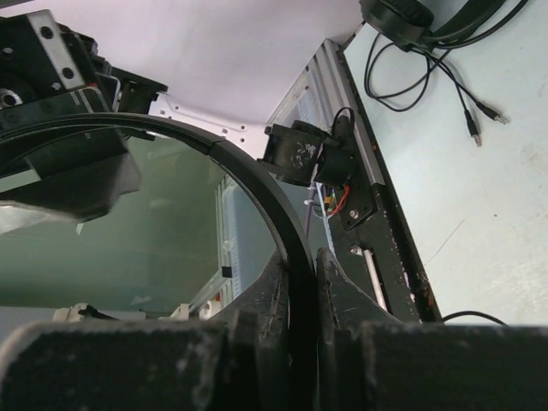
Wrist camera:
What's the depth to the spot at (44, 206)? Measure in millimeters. approximately 168 mm
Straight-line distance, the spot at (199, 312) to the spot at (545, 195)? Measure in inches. approximately 35.8 in
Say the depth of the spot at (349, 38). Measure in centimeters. approximately 69.9 cm
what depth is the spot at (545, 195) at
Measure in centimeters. approximately 32.6 cm
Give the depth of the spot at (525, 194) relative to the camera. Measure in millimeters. approximately 342 mm
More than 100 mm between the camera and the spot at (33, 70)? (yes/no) yes
